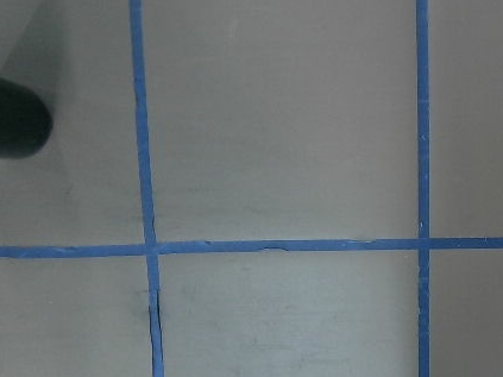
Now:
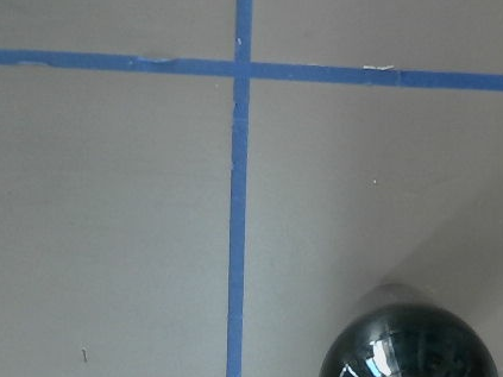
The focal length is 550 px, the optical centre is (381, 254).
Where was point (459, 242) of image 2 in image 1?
out of view
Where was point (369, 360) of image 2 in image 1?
out of view
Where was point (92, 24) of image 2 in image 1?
[315, 220]
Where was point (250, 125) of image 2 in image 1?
[430, 282]
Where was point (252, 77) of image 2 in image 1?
[431, 249]
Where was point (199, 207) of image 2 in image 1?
[395, 342]
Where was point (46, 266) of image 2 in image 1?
out of view
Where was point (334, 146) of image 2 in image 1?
[492, 292]
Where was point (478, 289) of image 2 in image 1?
out of view
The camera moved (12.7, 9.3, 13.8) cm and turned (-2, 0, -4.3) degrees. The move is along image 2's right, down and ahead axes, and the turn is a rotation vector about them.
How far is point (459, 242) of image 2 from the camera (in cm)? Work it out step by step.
Match in image 1: out of view, so can't triangulate
Depth ≈ 35.9 cm
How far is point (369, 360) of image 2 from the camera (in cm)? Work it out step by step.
Match in image 1: out of view, so can't triangulate
Depth ≈ 20.5 cm
